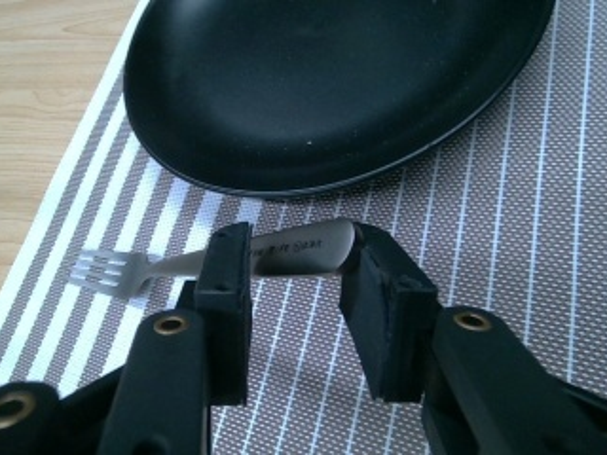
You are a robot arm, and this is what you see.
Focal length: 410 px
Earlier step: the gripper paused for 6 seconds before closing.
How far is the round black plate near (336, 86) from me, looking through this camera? approximately 0.206m
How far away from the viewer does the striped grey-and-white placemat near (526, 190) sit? approximately 0.171m
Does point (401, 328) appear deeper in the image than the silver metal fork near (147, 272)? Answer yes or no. no
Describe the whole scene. A black gripper reaches in from the bottom with its two fingers around the handle of a silver fork. Beyond it, a round black dish sits on a grey-and-white striped mat. A light wooden surface shows at the upper left.
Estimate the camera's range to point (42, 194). approximately 0.247m
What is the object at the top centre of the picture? A round black plate
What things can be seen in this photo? A fork, a black plate, a striped placemat, a wooden surface and a black gripper are in view.
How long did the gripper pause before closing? It paused for 6 seconds.
